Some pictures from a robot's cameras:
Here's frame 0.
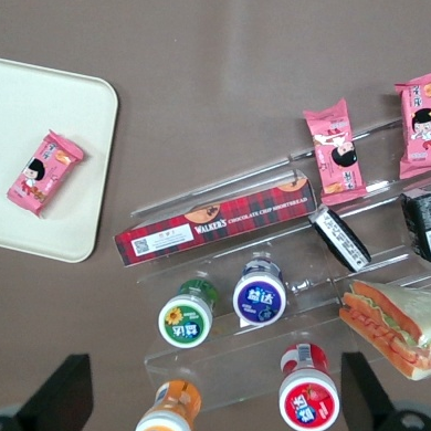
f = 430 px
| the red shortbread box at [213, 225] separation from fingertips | 13.5 inches. |
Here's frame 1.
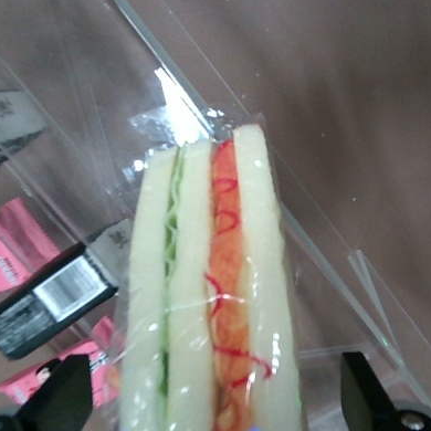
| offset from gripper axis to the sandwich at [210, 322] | Left: 0.0 inches, then up: 1.0 inches. |
